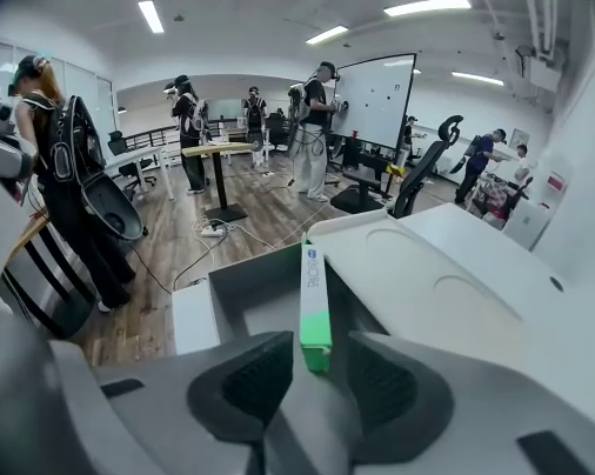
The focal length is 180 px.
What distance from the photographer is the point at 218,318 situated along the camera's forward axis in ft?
0.494

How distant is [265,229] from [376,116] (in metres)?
1.543

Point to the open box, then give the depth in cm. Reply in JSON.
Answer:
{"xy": [243, 294], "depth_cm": 20.6}

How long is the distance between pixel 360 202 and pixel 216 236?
4.155 ft

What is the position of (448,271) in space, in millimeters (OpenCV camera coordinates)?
(171, 37, 158)

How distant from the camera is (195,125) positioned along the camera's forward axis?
6.714ft

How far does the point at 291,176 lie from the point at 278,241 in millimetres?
1900

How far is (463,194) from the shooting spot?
7.509 feet

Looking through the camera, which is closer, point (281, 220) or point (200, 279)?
point (200, 279)

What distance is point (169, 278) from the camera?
1.178 metres

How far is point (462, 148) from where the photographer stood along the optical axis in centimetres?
306.8

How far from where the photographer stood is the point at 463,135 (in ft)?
9.569

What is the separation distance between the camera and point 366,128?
5.231ft

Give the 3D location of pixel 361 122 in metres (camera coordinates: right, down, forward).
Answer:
(0.648, -1.233, 1.632)

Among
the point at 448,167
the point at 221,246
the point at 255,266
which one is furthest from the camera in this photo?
the point at 448,167

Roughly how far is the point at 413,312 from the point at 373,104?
1998 mm

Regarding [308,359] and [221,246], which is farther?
[221,246]

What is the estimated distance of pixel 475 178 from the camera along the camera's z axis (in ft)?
6.705
